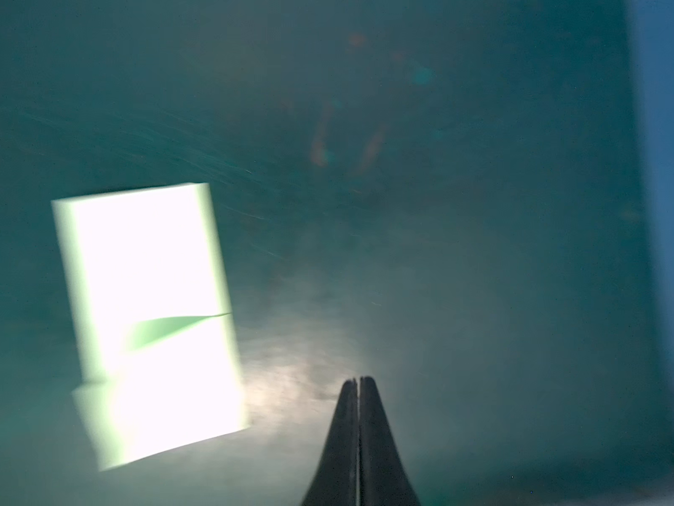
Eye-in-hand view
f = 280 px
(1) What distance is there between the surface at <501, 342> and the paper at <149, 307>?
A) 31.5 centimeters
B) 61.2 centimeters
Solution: A
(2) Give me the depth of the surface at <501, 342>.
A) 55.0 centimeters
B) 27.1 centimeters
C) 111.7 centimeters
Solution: B
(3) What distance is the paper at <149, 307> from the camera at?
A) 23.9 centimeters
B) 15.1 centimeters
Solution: A
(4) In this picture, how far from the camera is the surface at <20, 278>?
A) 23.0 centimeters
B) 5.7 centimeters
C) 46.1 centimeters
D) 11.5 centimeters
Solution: A
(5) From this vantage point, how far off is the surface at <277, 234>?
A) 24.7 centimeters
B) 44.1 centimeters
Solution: A
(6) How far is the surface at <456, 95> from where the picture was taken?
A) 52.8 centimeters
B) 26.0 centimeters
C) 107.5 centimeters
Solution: B
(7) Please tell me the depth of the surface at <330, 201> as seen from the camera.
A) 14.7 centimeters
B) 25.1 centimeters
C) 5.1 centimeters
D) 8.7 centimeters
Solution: B
